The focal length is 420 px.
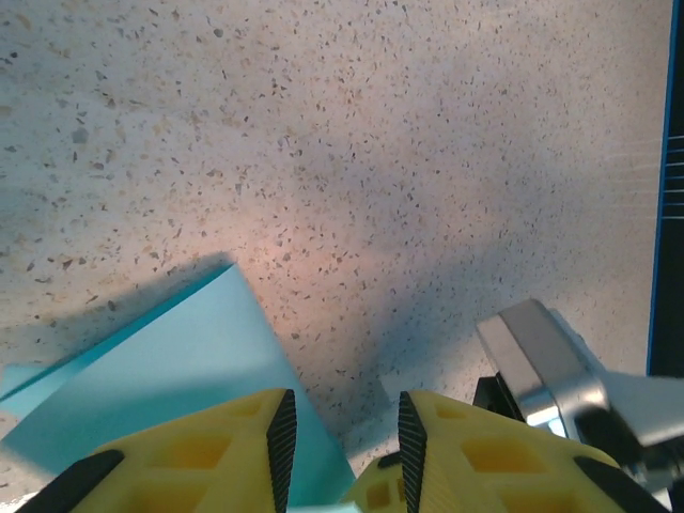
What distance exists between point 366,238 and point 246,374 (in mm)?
86

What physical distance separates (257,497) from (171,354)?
9.7 centimetres

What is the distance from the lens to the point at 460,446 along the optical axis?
6.6 cm

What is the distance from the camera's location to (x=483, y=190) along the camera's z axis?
0.896ft

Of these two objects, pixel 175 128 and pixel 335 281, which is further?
pixel 335 281

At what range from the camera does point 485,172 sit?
0.894ft

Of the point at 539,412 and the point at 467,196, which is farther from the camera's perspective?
the point at 467,196

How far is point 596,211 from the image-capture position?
1.325ft

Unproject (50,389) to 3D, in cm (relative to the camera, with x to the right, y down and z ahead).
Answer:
(-8.9, 4.1, 12.6)

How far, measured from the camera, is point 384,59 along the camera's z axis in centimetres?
20.7

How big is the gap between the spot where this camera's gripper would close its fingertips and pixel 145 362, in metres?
0.085

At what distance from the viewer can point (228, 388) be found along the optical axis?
164 millimetres

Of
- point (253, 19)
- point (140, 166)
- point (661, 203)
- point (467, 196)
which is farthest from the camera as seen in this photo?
point (661, 203)

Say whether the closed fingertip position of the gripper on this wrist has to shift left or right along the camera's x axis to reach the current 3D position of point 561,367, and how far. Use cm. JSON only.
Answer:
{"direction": "right", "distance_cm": 6.3}

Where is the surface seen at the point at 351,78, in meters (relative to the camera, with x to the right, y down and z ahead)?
(0.004, -0.083, 0.195)

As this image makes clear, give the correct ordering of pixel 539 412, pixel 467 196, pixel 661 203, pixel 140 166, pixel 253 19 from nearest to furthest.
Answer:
1. pixel 539 412
2. pixel 140 166
3. pixel 253 19
4. pixel 467 196
5. pixel 661 203

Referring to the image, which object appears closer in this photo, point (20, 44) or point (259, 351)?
point (20, 44)

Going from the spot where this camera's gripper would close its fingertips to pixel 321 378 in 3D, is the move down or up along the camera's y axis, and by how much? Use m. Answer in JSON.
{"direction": "down", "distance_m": 0.024}

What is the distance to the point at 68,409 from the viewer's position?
0.128 meters

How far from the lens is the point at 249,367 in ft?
0.558

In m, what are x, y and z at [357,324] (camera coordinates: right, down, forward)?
(0.008, 0.034, 0.208)

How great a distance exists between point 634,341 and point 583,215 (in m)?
0.241

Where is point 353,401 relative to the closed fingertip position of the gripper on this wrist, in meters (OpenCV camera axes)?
(0.004, 0.039, 0.117)

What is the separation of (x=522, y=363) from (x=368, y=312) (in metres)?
0.096

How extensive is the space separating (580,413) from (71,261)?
0.156 metres

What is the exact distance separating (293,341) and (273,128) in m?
0.091

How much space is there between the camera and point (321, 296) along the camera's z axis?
0.192 metres
